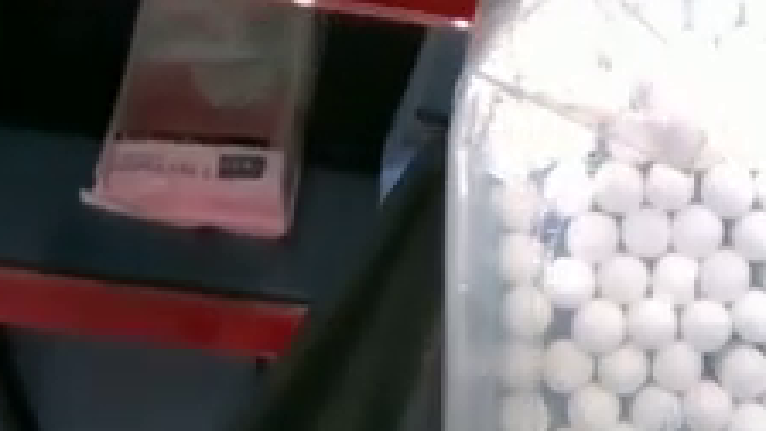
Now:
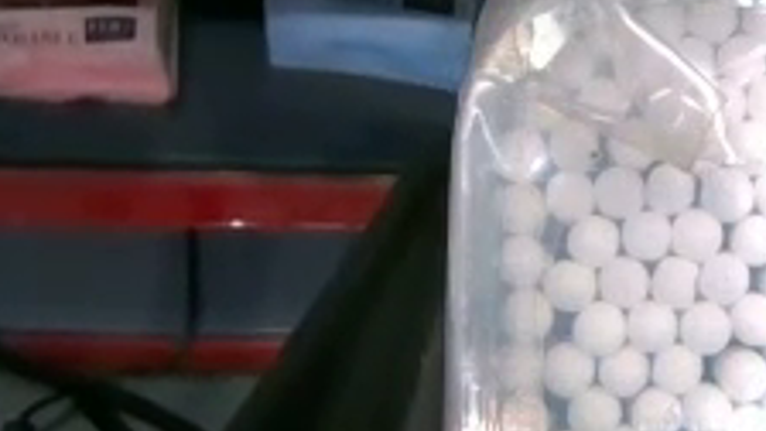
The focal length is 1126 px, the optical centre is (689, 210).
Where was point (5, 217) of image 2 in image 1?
[112, 332]
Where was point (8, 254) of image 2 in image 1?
[91, 381]
